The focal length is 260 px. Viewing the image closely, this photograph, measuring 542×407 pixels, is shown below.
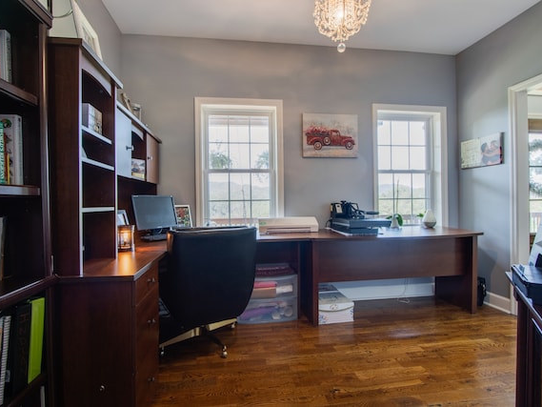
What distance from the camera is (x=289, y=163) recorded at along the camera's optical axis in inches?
111

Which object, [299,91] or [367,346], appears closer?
[367,346]

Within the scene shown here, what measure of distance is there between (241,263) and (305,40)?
2.40 meters

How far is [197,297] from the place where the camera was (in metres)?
1.62

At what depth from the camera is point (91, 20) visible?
2005 mm

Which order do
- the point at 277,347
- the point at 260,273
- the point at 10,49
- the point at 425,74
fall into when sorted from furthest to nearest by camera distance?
the point at 425,74 → the point at 260,273 → the point at 277,347 → the point at 10,49

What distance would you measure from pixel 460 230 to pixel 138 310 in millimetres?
2920

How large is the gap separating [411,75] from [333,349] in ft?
9.77

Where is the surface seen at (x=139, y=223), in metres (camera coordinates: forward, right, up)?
(2.15, -1.08, -0.16)

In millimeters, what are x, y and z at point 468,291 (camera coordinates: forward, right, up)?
(2585, 1913, -852)

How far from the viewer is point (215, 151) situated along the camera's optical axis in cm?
283

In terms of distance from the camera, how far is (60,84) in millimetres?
1144

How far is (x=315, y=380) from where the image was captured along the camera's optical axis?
162cm

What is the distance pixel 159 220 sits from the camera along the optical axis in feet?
7.65

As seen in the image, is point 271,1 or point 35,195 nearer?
point 35,195

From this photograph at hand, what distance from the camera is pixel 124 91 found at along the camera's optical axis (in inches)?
101

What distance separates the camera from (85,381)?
1108 mm

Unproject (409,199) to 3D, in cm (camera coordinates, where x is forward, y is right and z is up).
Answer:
(316, 164, 4)

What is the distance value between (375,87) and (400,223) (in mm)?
1539

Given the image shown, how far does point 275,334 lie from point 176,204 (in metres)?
1.55

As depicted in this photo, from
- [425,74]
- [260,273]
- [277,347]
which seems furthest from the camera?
[425,74]

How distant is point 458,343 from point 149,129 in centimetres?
313

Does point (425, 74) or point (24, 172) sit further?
point (425, 74)
